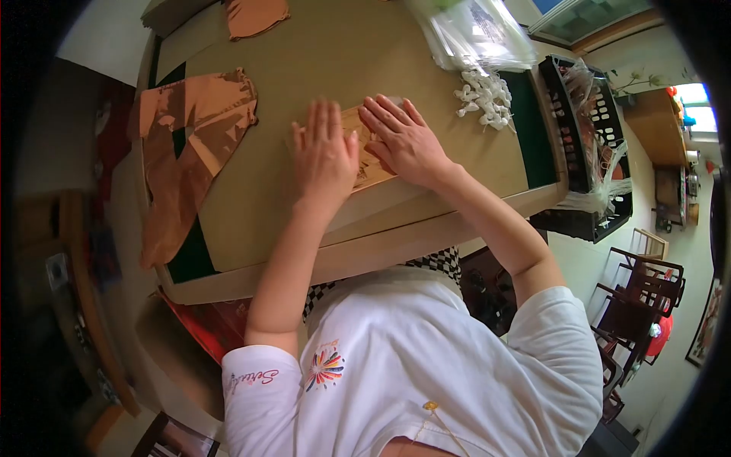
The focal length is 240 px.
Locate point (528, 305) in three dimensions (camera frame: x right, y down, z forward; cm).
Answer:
(18.6, 9.3, 22.0)

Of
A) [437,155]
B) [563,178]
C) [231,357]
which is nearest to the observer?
[231,357]

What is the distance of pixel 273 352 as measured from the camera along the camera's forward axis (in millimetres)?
247

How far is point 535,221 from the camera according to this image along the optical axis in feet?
1.84

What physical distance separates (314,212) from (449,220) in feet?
0.70

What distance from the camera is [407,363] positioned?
23.0cm

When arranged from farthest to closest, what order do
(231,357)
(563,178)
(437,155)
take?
(563,178), (437,155), (231,357)

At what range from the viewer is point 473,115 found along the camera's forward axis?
343 millimetres

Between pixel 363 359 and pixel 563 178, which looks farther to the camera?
pixel 563 178

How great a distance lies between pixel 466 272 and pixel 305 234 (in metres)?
0.69

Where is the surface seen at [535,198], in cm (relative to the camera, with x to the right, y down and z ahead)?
(32.5, -5.5, 38.0)

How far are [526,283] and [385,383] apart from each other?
225 millimetres

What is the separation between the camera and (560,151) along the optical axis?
14.56 inches

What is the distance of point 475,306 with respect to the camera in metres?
0.79

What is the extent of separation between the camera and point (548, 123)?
0.36 meters

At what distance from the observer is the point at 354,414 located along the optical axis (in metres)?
0.18

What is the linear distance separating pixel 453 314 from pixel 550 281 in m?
0.14

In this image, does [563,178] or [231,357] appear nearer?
[231,357]

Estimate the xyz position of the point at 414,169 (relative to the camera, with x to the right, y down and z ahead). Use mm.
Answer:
(59, -78, 315)

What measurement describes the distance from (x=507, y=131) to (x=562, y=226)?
315mm

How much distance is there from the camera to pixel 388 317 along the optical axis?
1.026 feet

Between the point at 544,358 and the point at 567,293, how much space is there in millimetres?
88
